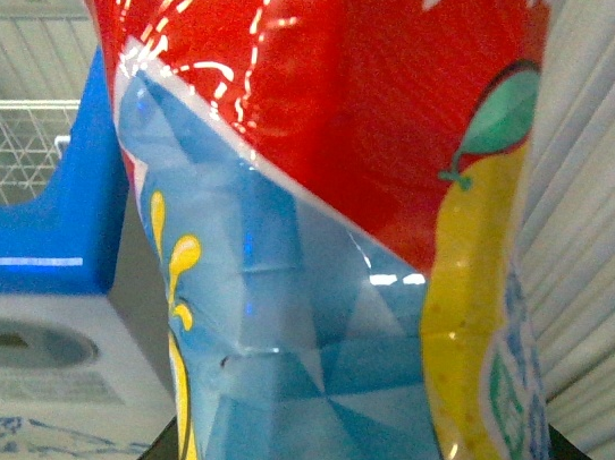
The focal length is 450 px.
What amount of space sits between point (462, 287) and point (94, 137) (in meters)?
0.249

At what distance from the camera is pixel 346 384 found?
61mm

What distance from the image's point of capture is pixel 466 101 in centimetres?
6.5

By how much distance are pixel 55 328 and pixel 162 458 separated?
0.756 feet

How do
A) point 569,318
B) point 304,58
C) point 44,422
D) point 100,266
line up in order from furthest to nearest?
point 569,318, point 44,422, point 100,266, point 304,58

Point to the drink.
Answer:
(329,199)

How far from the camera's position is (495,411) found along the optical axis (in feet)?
0.215

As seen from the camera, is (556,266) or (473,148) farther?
(556,266)

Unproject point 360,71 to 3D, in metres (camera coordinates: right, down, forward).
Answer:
(0.007, -0.022, 0.062)

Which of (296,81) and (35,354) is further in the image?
(35,354)

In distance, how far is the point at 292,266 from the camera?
0.063m

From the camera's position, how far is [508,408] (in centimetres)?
6.7

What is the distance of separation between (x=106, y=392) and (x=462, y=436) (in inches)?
12.91

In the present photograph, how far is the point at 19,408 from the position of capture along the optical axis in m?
0.362

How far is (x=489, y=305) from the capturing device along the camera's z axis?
68 mm

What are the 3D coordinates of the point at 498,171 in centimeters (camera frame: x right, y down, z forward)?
(2.9, -0.9, 6.8)

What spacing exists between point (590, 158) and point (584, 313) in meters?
0.192

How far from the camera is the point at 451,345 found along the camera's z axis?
0.064 meters
